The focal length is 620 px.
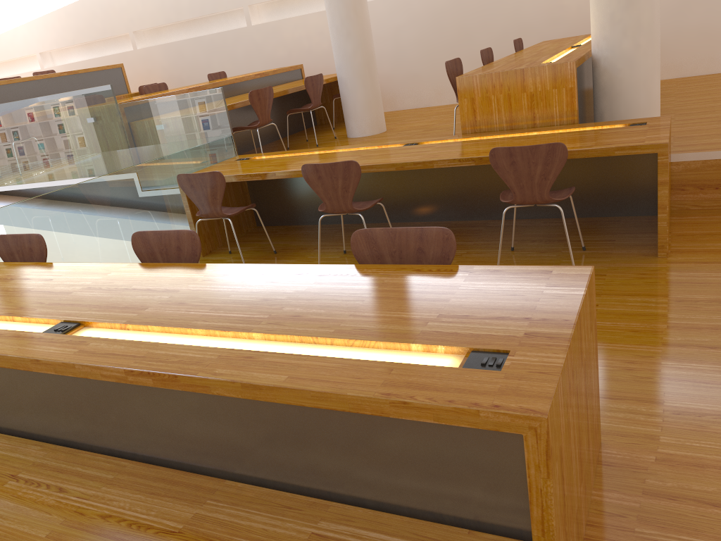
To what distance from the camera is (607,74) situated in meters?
4.16

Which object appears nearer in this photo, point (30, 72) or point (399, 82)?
point (399, 82)

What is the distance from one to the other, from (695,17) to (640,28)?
3.22 meters

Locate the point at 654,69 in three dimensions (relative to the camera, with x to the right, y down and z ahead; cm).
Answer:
(193, -132, 410)

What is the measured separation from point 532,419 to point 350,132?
5.71 metres

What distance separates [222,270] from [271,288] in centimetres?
35

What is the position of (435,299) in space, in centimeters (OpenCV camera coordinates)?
(21, 8, 176)

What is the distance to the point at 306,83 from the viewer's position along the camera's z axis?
625 cm

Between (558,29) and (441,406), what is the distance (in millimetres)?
6887

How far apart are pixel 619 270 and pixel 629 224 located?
2.47ft

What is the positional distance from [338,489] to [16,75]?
12.0 metres

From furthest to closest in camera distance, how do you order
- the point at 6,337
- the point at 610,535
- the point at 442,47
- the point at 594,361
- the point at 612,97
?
the point at 442,47 > the point at 612,97 > the point at 6,337 > the point at 594,361 > the point at 610,535

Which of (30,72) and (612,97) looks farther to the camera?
(30,72)

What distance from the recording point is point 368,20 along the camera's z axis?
6271mm

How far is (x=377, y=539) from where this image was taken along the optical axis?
1.37 meters

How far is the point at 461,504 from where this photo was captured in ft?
4.45

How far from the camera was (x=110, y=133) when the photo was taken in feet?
18.1

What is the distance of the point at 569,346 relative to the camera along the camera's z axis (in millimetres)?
1393

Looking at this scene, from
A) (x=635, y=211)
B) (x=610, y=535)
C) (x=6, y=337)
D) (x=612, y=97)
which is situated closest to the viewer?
(x=610, y=535)

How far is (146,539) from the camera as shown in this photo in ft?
4.88

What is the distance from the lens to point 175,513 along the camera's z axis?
1559 millimetres

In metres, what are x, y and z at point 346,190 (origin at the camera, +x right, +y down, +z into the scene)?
(-0.08, -0.46, 3.62)

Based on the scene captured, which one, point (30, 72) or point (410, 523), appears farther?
point (30, 72)
